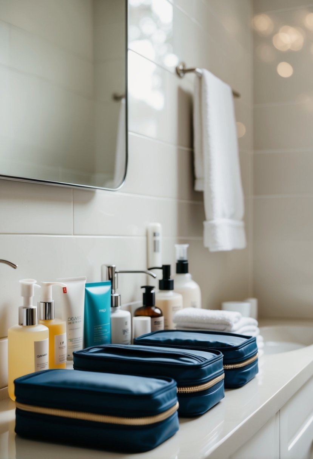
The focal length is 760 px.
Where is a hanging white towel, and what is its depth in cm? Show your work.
Pixel: (218, 164)
Edges: (208, 71), (227, 249)
Apparent span = √((227 − 208)² + (249 − 71)²) = 179 px
Physical span ≈ 42.9 cm
Depth = focal length × physical span ÷ apparent span = 760 × 42.9 ÷ 179 = 182.1 cm
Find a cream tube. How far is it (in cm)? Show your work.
Pixel: (73, 312)
Edges: (71, 359), (73, 278)
Apparent span = √((73 − 71)² + (359 − 278)²) = 81 px
Physical span ≈ 14.2 cm
Depth = focal length × physical span ÷ apparent span = 760 × 14.2 ÷ 81 = 133.2 cm
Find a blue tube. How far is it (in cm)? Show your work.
Pixel: (97, 314)
Edges: (96, 345), (98, 282)
Apparent span = √((98 − 96)² + (345 − 282)²) = 63 px
Physical span ≈ 11.3 cm
Depth = focal length × physical span ÷ apparent span = 760 × 11.3 ÷ 63 = 136.3 cm
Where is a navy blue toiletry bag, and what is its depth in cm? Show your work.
Pixel: (97, 409)
Edges: (15, 402), (176, 415)
Apparent span = √((176 − 15)² + (415 − 402)²) = 162 px
Physical span ≈ 21.8 cm
Depth = focal length × physical span ÷ apparent span = 760 × 21.8 ÷ 162 = 102.3 cm
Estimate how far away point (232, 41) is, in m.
2.118
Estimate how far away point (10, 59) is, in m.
1.248
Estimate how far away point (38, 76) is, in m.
1.306
